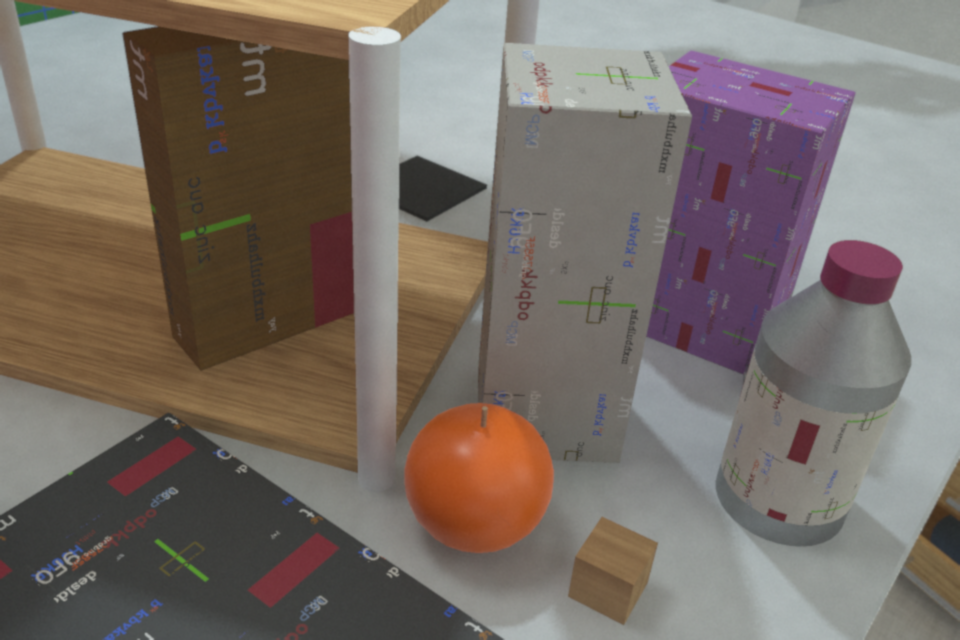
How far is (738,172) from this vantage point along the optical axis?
490mm

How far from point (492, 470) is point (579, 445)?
9.3 cm

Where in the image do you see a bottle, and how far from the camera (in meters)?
(816, 400), 0.394 meters

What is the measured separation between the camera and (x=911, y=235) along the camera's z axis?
2.301 ft

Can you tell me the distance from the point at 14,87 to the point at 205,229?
317mm

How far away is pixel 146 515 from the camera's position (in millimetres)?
410

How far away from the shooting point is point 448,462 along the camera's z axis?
39.6 cm

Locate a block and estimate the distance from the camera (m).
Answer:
(612,570), 0.391 m

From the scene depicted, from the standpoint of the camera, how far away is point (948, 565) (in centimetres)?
138.5

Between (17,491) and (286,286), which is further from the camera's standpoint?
(286,286)

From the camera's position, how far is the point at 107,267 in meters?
0.58

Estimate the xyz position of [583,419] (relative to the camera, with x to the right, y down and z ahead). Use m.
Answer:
(0.052, 0.050, 0.464)

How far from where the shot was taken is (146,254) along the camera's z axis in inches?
23.44

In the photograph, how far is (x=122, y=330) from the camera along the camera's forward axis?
1.738ft

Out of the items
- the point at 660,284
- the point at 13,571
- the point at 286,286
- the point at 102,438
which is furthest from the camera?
the point at 660,284

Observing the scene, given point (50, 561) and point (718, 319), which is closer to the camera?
point (50, 561)

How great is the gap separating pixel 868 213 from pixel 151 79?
1.802ft

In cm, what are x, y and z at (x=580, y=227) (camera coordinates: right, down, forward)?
(4.3, -4.0, 39.9)

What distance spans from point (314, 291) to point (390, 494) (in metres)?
0.14
